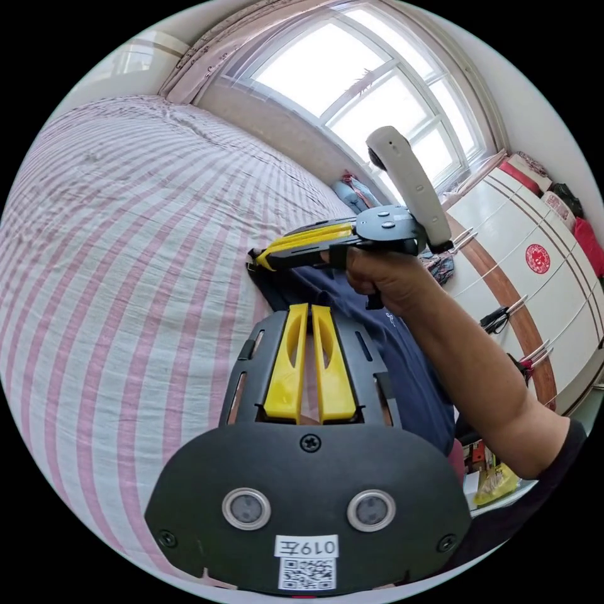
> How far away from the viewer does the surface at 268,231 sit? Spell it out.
twenty-nine centimetres
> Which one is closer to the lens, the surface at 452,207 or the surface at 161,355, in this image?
the surface at 161,355
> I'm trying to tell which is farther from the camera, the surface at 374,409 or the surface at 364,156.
the surface at 364,156
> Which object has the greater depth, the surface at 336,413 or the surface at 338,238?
the surface at 338,238
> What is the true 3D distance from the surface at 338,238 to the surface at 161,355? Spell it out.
seventeen centimetres
